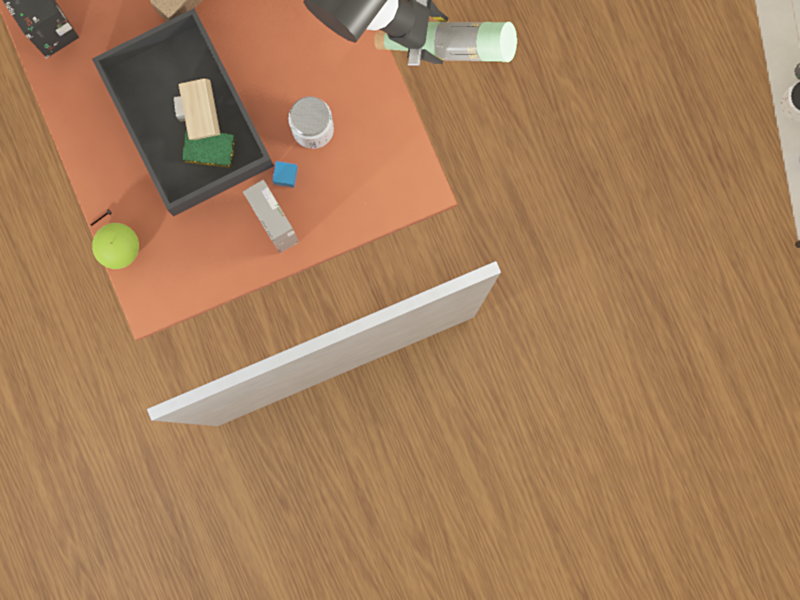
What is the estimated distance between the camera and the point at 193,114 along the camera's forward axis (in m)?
2.721

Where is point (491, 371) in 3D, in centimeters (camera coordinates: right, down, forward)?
(21.0, 16.4, 359.8)

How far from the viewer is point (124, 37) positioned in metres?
2.813

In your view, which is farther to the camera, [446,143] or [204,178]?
[446,143]

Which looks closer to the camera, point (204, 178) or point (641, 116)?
point (204, 178)

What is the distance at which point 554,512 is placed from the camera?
11.708ft

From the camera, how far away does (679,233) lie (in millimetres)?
3627

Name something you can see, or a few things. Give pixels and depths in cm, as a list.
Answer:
- block (199, 109): 271.8 cm

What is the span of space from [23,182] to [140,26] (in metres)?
0.944

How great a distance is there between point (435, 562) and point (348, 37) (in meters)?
1.644

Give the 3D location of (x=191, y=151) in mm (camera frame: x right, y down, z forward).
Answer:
(-368, -262, 2761)

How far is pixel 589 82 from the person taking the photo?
144.06 inches

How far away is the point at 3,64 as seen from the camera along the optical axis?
3663 millimetres

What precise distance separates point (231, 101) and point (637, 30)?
1.253 metres

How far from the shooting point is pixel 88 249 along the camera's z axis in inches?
142.65

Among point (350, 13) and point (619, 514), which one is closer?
point (350, 13)

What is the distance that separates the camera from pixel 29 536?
3.564 metres

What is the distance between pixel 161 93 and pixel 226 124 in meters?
0.130
